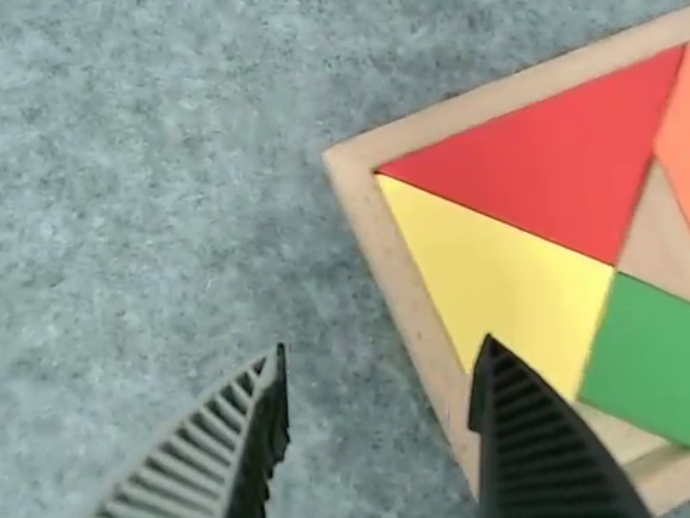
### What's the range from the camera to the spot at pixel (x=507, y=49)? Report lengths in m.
Depth: 0.179 meters.

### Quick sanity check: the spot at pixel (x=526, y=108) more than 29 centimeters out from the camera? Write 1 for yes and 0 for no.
0

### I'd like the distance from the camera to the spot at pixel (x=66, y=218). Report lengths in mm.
Looks like 163 millimeters.

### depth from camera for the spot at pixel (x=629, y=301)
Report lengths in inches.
About 6.4 inches from the camera.

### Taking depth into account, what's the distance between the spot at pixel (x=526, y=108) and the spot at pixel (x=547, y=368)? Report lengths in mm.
Estimated: 66 millimeters.

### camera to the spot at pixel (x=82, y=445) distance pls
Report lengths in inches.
Roughly 6.0 inches from the viewpoint.

